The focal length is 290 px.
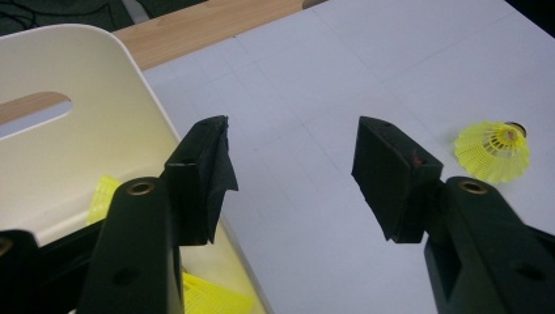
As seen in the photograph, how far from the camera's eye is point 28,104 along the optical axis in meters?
0.295

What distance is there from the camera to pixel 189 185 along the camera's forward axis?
0.076 m

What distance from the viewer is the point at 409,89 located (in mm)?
346

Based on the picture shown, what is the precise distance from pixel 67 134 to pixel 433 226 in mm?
237

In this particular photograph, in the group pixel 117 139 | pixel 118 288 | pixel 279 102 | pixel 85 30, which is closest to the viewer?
pixel 118 288

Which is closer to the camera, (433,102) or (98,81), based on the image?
(98,81)

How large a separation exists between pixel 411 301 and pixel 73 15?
1.612 metres

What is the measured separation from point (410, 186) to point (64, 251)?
8.9cm

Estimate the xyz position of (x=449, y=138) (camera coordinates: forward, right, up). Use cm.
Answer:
(32.0, 19.5, 2.2)

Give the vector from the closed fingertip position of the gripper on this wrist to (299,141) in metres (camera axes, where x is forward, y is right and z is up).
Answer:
(0.195, 0.018, 0.012)

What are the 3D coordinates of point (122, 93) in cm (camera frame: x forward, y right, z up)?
(19.4, -10.7, 4.4)

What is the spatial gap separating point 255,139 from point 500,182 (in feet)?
0.870

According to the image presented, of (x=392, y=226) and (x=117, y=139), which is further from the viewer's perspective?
(x=117, y=139)

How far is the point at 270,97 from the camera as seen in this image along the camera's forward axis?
1.067 feet

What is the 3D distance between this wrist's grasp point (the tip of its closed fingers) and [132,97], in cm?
14.3

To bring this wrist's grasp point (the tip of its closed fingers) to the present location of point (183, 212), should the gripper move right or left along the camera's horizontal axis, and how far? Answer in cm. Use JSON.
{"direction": "left", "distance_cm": 3.1}

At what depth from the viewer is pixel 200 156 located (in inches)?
3.13

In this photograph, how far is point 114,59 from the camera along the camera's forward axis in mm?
165

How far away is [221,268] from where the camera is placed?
0.238 m

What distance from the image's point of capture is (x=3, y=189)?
0.212 meters

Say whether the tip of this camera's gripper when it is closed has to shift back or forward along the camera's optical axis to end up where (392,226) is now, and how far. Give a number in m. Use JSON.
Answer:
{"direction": "back", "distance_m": 0.021}

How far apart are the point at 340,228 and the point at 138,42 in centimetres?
33.8

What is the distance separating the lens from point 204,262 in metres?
0.240

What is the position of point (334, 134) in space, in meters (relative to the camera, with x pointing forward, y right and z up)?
(0.311, 0.062, 0.025)

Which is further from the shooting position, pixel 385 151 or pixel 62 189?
pixel 62 189

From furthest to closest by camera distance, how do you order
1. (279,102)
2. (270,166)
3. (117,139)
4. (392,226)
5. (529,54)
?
(529,54) → (279,102) → (270,166) → (117,139) → (392,226)

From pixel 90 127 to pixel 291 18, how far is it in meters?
0.286
